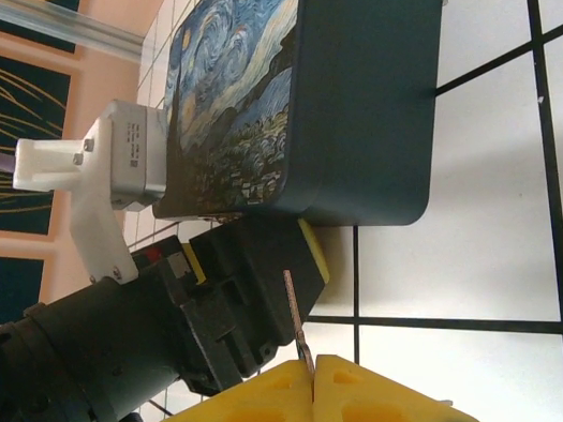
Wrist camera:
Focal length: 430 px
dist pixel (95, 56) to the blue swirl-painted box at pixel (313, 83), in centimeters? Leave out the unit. 84.1
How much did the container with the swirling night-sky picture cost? I can't tell its price from the photo.
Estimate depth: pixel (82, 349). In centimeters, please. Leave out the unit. 15.6
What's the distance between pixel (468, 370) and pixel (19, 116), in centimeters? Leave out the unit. 83.8
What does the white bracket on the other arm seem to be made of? Plastic, by the look of it.
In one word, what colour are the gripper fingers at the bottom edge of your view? Yellow
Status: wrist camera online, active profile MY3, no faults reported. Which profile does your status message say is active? The active profile is MY3.
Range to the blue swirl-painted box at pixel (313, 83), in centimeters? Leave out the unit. 14.3
